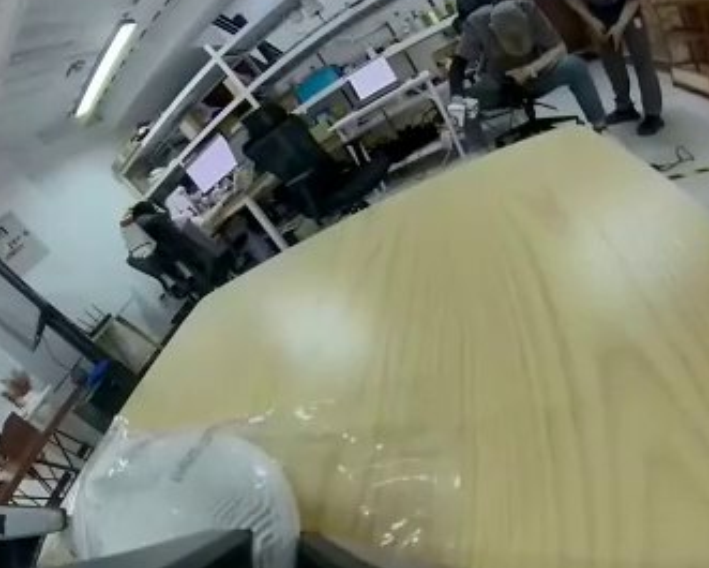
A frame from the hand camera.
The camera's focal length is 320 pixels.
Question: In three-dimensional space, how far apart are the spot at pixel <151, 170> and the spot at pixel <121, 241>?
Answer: 109.3 centimeters

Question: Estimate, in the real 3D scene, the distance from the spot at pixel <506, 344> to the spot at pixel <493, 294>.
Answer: 3.9 centimeters

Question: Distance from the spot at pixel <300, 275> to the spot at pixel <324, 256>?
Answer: 3.5 centimeters

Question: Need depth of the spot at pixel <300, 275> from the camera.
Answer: 37.3 centimeters

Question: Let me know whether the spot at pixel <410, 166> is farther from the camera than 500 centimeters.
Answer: no

